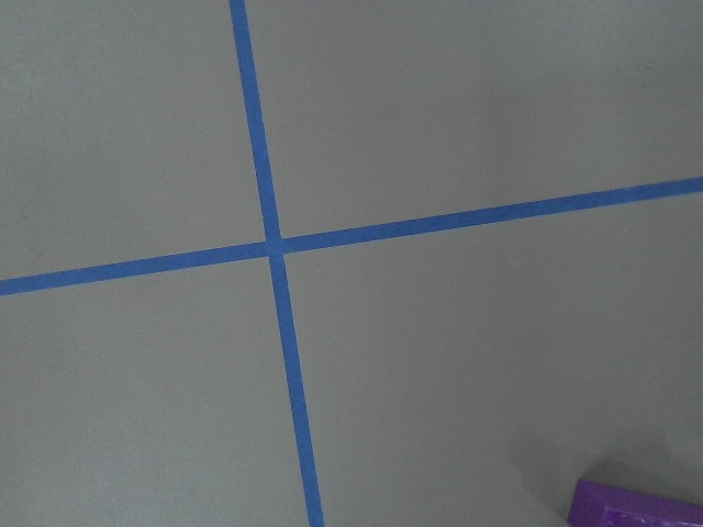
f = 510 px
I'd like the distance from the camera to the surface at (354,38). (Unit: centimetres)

33.0 cm.

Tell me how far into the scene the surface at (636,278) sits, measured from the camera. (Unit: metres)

0.338 m.

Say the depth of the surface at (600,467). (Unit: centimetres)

34.4 cm.

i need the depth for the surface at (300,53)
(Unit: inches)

13.0 in.

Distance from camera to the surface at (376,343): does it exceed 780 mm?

No.

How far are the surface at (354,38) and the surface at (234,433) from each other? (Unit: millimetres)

271 mm.

